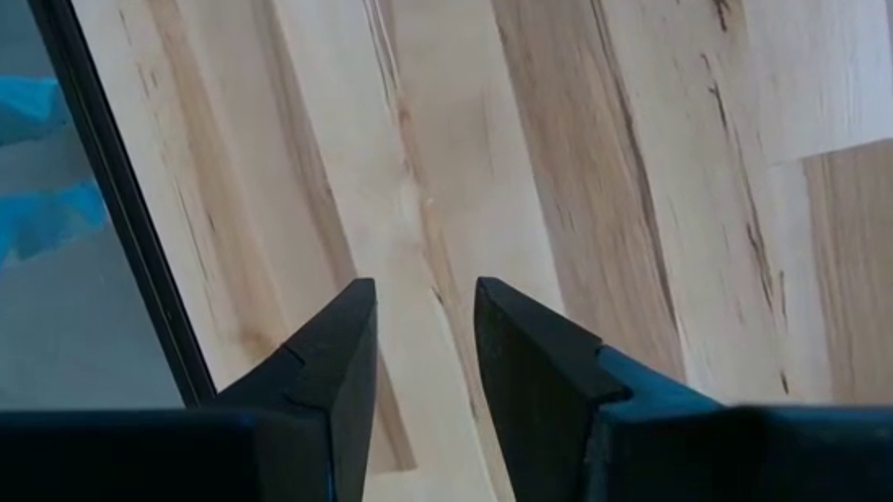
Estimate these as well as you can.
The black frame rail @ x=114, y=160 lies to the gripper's left.
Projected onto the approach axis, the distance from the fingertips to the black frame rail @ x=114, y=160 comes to 0.16 m.
